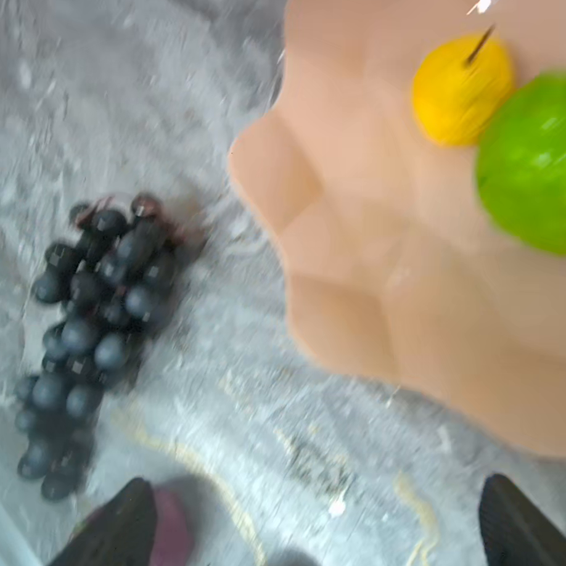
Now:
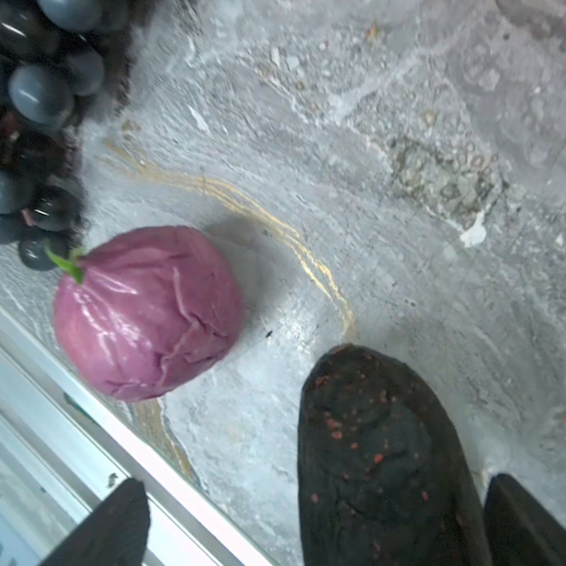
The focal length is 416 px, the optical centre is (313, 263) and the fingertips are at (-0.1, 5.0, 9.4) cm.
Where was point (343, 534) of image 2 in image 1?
out of view
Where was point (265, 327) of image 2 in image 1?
[205, 561]
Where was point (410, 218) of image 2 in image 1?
[301, 491]
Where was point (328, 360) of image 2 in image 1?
out of view
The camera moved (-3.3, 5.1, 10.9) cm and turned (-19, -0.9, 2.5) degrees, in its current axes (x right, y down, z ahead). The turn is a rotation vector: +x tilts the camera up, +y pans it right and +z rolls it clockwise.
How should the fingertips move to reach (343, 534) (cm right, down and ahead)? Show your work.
Match in image 1: out of view, so can't triangulate
Estimated depth ≈ 10.3 cm
Right of the camera ≈ 0.7 cm
Down from the camera ≈ 6.3 cm
Offset = (right, down, depth) − fingertips = (0.7, 6.3, 10.3) − (-0.1, 5.0, 9.4) = (0.8, 1.3, 0.9) cm
If I closed now, would that point be between the fingertips? maybe
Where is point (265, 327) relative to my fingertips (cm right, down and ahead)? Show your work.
Match in image 1: (205, 561)
Lens distortion: small, but non-square pixels can throw off triangulation
Estimated depth ≈ 16.2 cm
Right of the camera ≈ -1.9 cm
Down from the camera ≈ 2.3 cm
Offset = (right, down, depth) − fingertips = (-1.9, 2.3, 16.2) − (-0.1, 5.0, 9.4) = (-1.8, -2.7, 6.8) cm
If I closed now, would that point be between the fingertips? no
